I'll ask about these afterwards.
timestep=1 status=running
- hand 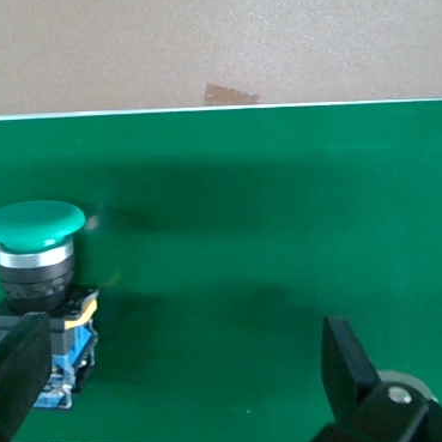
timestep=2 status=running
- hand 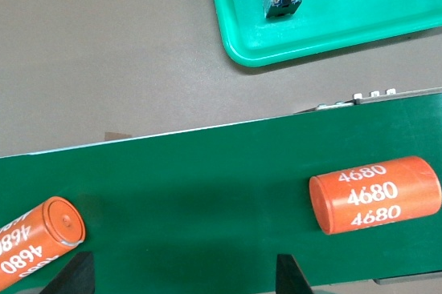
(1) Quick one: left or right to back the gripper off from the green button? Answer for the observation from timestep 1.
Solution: right
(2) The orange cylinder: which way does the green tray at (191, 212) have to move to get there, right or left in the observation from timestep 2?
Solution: left
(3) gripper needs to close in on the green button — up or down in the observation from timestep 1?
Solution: up
